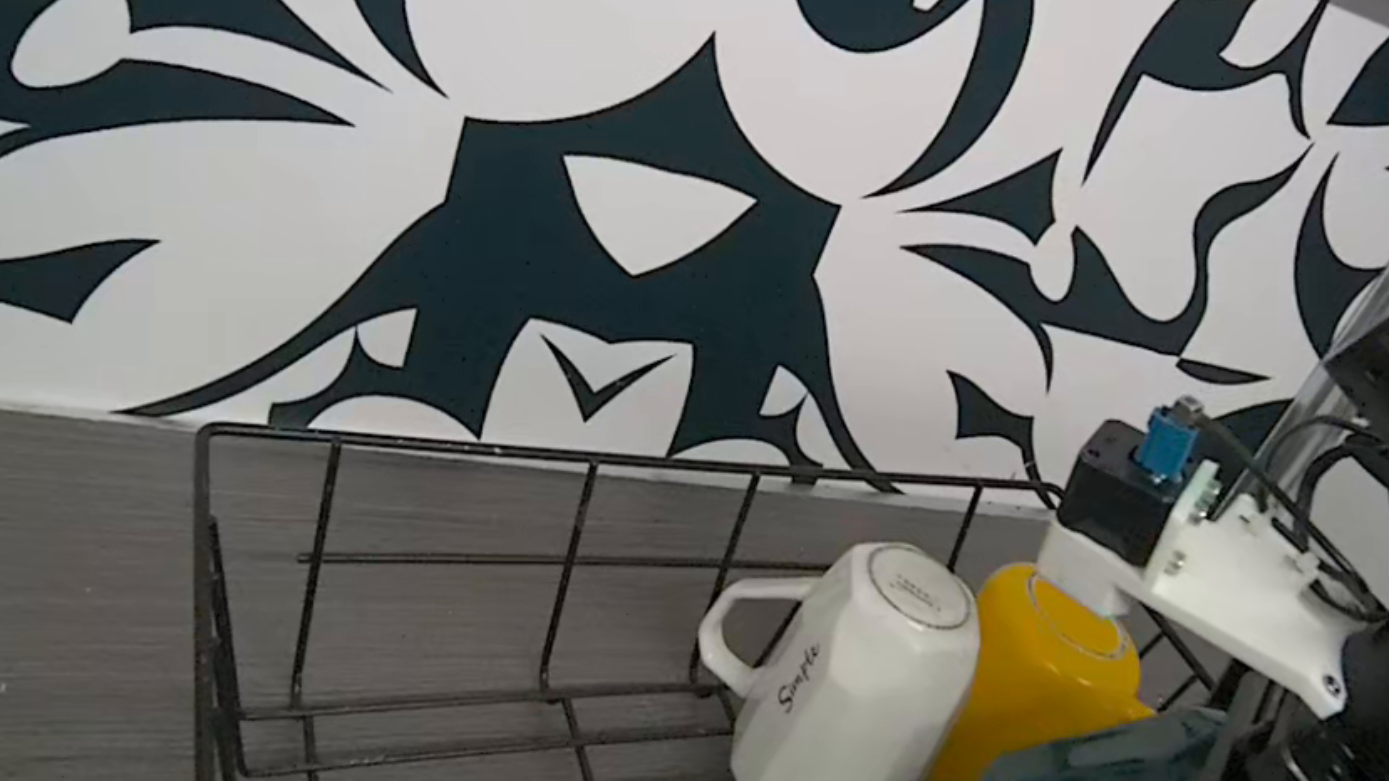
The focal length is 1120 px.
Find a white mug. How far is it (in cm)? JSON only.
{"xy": [862, 687], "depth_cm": 45.2}
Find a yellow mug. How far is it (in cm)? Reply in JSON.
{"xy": [1051, 687], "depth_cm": 49.1}
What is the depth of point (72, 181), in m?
0.534
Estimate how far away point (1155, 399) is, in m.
0.877
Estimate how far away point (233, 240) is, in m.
0.575
